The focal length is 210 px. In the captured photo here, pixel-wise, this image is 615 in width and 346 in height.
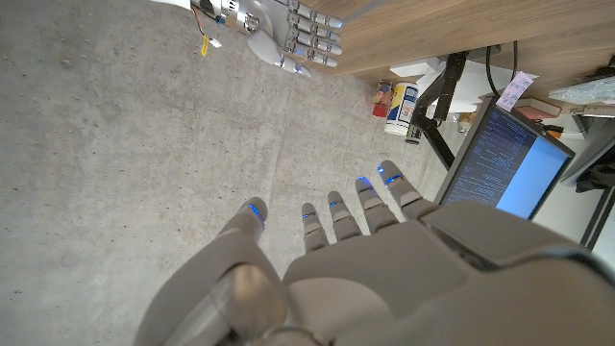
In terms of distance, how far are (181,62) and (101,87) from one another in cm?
23.3

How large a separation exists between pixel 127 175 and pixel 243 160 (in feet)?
1.262

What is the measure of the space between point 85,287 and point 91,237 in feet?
0.556

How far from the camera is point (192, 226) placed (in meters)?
0.857

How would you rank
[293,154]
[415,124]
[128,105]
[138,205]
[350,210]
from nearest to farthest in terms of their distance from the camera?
1. [128,105]
2. [138,205]
3. [415,124]
4. [293,154]
5. [350,210]

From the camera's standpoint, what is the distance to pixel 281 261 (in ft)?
3.730

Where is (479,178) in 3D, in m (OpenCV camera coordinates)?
(0.510, -0.015, 0.637)

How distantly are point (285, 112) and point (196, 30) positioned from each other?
402 millimetres

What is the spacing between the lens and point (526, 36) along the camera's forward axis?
0.437 meters

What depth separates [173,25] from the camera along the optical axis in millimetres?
679

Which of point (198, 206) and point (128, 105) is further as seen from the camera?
point (198, 206)

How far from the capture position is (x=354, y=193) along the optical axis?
1291 millimetres

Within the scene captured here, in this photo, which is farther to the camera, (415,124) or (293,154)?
(293,154)

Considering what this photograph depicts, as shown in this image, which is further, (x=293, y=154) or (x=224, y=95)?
(x=293, y=154)

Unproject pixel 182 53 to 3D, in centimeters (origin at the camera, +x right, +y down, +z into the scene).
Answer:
(-42.0, -39.8, 70.7)

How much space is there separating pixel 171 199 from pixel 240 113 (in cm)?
39.5

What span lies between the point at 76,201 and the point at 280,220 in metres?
0.716

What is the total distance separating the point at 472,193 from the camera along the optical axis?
65.2cm

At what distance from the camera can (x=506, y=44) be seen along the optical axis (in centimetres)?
54.0

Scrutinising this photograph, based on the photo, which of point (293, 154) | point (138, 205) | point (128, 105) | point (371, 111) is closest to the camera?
point (128, 105)

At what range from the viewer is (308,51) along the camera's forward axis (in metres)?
0.440

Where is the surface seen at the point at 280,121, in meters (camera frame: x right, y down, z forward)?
(-0.125, -0.251, 0.935)

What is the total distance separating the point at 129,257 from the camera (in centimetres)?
77.0
